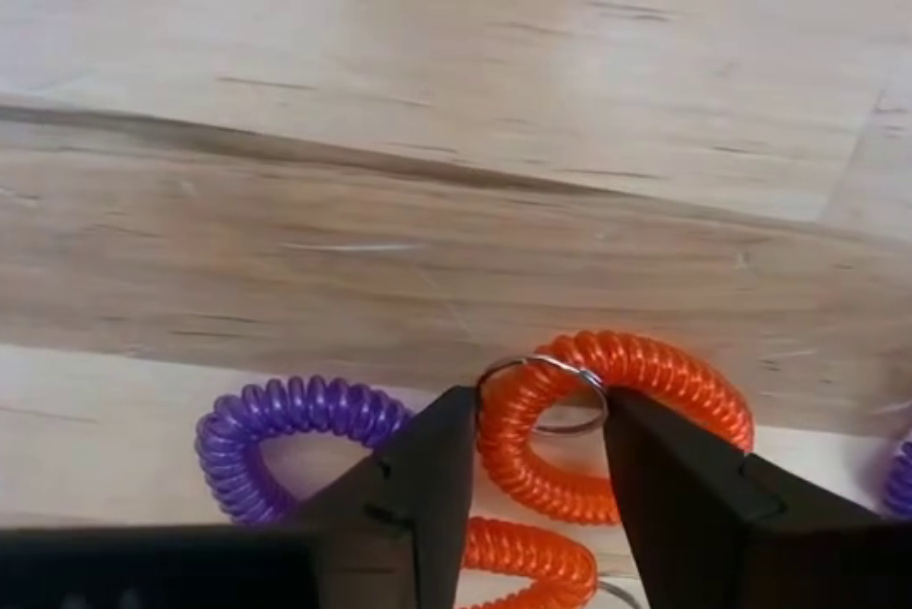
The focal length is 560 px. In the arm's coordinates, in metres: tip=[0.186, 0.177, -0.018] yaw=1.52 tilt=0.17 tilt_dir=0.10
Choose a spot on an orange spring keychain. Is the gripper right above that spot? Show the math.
Orange spring keychain: pixel (635, 362)
Spot straight below the gripper: (542, 405)
Offset right in the image ≈ 0.018 m
Offset up in the image ≈ 0.009 m
Image right, in the arm's axes = (cos(yaw), sin(yaw)) = (cos(1.52), sin(1.52)) = (0.051, 0.999)
Image up, in the arm's axes = (-sin(yaw), cos(yaw)) = (-0.999, 0.051)
Move = offset right × image right + offset up × image up = 0.018 × (0.051, 0.999) + 0.009 × (-0.999, 0.051) = (-0.008, 0.018) m
Target = tip + move = (0.186, 0.177) + (-0.008, 0.018) = (0.178, 0.195) m
Length of the move = √((-0.008)² + 0.018²) = 0.01970 m
Lined up (within 0.02 m)? 0.01970 < 0.02, so yes
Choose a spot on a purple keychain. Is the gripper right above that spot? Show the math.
Purple keychain: pixel (287, 445)
Spot straight below the gripper: (542, 405)
Offset right in the image ≈ -0.053 m
Offset up in the image ≈ -0.014 m
Image right, in the arm's axes = (cos(yaw), sin(yaw)) = (cos(1.52), sin(1.52)) = (0.051, 0.999)
Image up, in the arm's axes = (-sin(yaw), cos(yaw)) = (-0.999, 0.051)
Move = offset right × image right + offset up × image up = -0.053 × (0.051, 0.999) + (-0.014) × (-0.999, 0.051) = (0.011, -0.054) m
Target = tip + move = (0.186, 0.177) + (0.011, -0.054) = (0.197, 0.123) m
Length of the move = √(0.011² + (-0.054)²) = 0.055 m
Lined up (within 0.02 m)? 0.055 ≥ 0.02, so no
